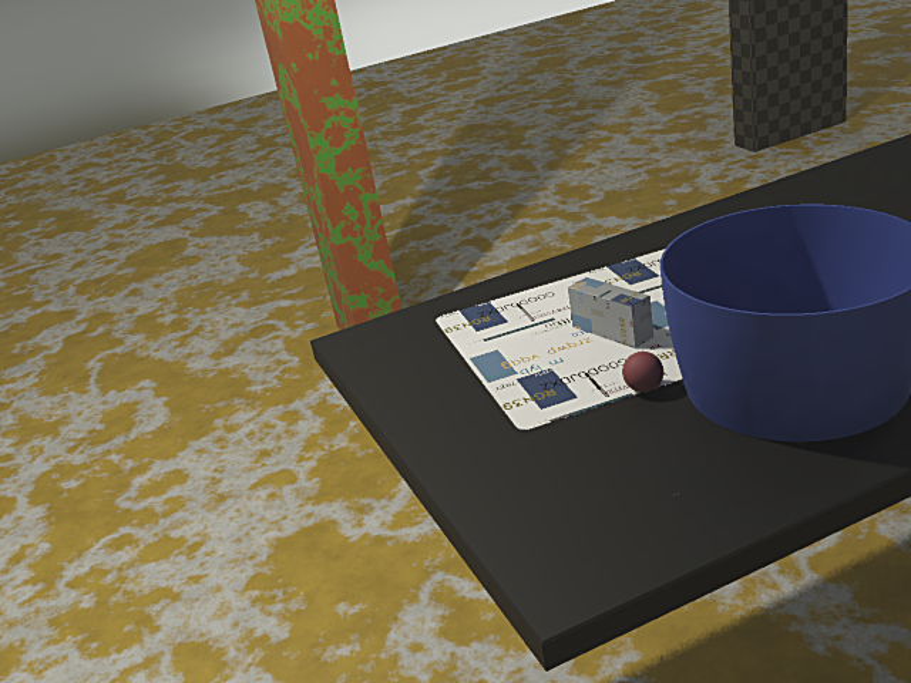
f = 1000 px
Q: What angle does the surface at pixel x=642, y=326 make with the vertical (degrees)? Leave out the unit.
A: 0
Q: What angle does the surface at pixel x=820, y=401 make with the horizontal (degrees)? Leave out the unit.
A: 81
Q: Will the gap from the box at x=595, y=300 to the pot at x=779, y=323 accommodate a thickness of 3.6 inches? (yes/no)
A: no
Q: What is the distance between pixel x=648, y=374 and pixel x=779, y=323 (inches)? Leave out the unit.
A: 6.9
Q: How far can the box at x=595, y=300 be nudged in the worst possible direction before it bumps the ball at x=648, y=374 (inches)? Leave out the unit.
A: 2.4
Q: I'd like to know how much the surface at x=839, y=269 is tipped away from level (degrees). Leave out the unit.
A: 83
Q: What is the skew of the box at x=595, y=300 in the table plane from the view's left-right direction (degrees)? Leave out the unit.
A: 50
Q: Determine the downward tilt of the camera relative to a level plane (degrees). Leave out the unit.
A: 27
